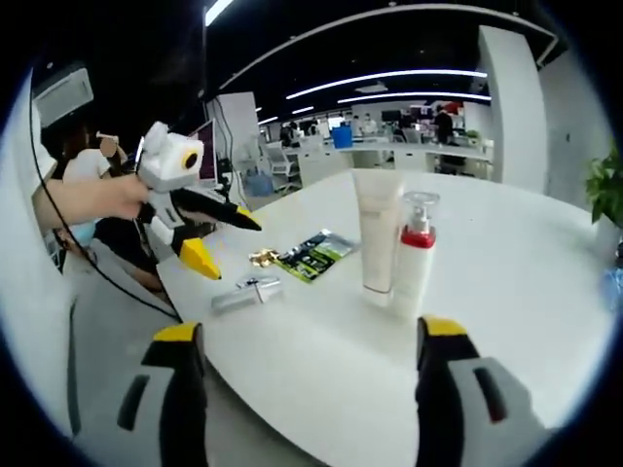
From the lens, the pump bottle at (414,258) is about 19.4 cm away.
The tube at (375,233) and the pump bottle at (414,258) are 5.4 cm apart.
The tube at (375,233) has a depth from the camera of 22.6 cm.
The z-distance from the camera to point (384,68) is 325.1 cm.
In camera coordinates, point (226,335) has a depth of 25.9 cm.
